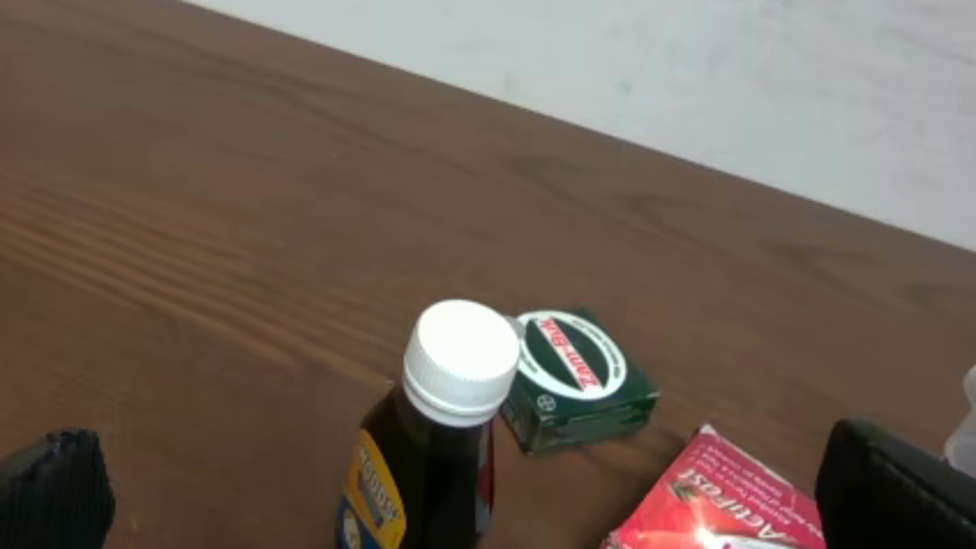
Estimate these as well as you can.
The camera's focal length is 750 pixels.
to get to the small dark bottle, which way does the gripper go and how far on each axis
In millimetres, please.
left by 7; down by 91; forward by 81
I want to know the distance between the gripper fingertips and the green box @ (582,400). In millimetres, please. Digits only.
232
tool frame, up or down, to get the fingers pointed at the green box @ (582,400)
down
